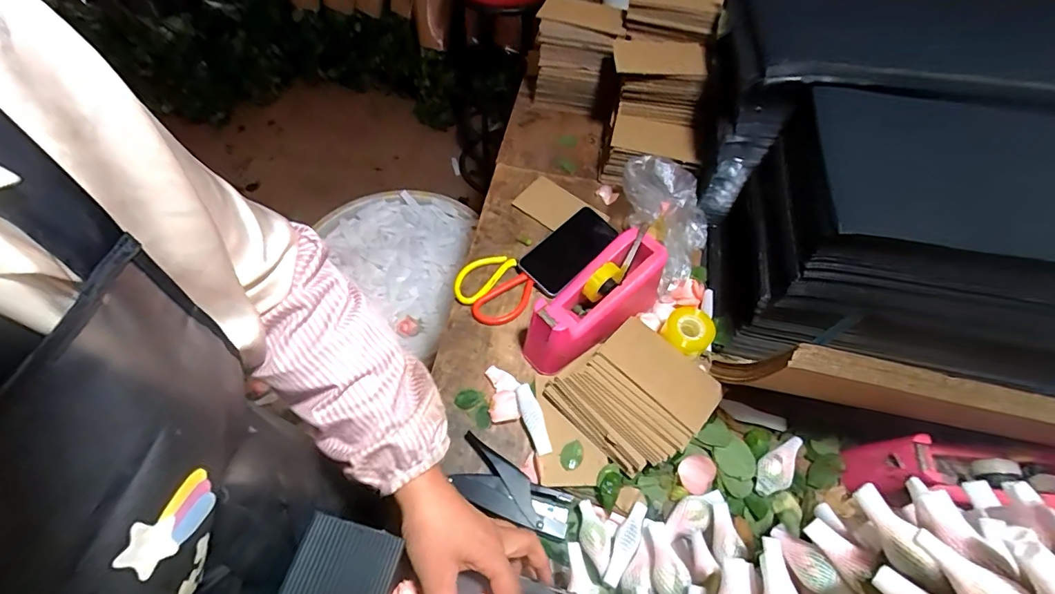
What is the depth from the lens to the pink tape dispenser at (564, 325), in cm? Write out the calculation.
Edge pixels: (527, 362), (664, 246)
Actual span across the line of sight ≈ 23.3 cm
Span in pixels = sqrt((664 - 527)^2 + (362 - 246)^2) = 180 px
Focal length ≈ 460 px
Depth = focal length * actual span / span in pixels = 460 * 23.3 / 180 = 59.5 cm
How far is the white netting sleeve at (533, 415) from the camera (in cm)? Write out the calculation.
Edge pixels: (519, 385), (548, 454)
Actual span across the line of sight ≈ 9.1 cm
Span in pixels = sqrt((548 - 519)^2 + (454 - 385)^2) = 75 px
Depth = focal length * actual span / span in pixels = 460 * 9.1 / 75 = 55.8 cm
